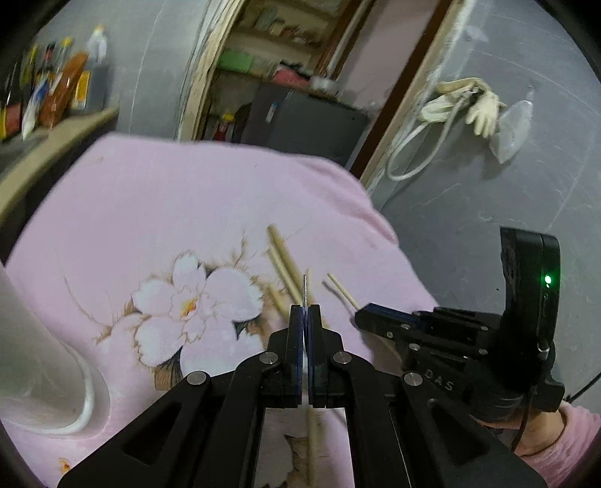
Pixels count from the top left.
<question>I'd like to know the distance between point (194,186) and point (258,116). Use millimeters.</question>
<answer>1099 millimeters</answer>
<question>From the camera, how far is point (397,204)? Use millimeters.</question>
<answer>905 millimeters</answer>
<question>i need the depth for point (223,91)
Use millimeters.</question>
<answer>1421 millimeters</answer>
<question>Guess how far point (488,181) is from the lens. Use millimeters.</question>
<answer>536 millimeters</answer>
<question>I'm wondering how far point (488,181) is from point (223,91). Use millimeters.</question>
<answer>1847 millimeters</answer>
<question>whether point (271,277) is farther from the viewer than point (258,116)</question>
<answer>no</answer>
